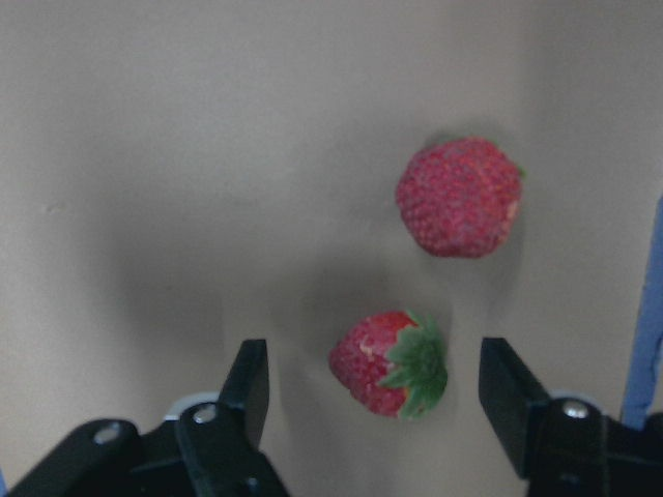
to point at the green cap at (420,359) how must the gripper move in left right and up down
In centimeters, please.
right 1.1, up 1.2

